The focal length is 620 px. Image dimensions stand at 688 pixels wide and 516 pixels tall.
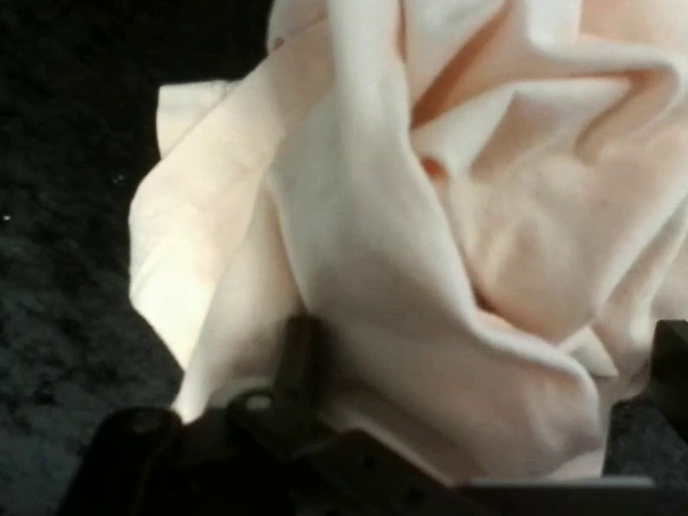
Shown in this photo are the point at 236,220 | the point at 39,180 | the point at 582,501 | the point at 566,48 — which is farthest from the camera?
the point at 39,180

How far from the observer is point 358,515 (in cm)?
8.3

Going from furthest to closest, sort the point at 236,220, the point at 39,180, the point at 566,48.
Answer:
1. the point at 39,180
2. the point at 236,220
3. the point at 566,48

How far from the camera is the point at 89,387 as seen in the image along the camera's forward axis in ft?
0.70

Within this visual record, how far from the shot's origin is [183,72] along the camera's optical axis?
0.633 feet

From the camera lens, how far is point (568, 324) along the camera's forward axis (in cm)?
13.4

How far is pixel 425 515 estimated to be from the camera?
7.9 centimetres

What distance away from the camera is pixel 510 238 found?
137 millimetres

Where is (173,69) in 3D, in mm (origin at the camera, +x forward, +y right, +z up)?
(193, -52, 58)

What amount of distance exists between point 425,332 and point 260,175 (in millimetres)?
72

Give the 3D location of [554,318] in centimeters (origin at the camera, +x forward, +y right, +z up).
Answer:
(13.5, 4.6, -1.3)

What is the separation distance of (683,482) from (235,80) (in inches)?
7.68

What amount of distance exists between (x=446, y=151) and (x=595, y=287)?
44 mm

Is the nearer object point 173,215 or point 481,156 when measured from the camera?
point 481,156

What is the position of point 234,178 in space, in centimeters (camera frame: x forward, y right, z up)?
(17.9, -3.1, 2.3)

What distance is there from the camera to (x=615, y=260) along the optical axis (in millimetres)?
134

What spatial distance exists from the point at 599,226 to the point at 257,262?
0.08 metres

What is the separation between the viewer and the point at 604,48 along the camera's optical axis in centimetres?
13.3

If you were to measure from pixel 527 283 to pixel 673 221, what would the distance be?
0.04m

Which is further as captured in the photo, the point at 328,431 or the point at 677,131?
the point at 677,131

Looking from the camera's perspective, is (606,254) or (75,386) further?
(75,386)

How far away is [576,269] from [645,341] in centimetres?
3.3

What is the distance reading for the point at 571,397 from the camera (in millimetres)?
130
